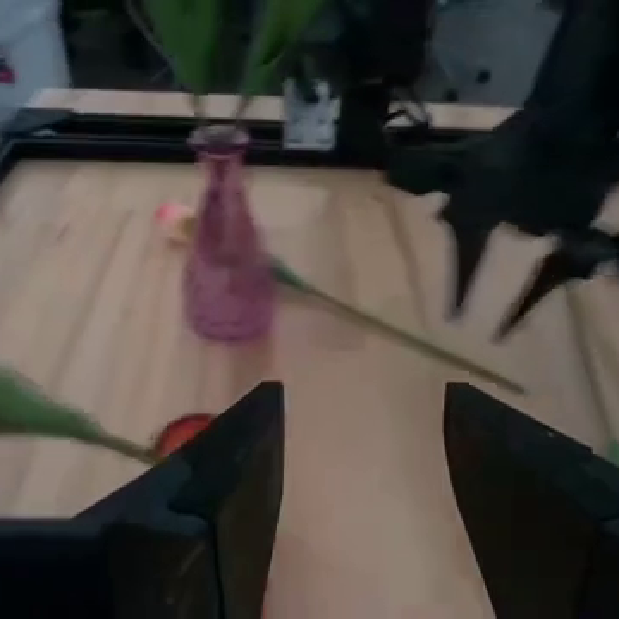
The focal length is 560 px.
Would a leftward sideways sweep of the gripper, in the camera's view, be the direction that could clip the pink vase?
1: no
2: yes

2

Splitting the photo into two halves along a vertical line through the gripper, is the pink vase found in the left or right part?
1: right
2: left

2

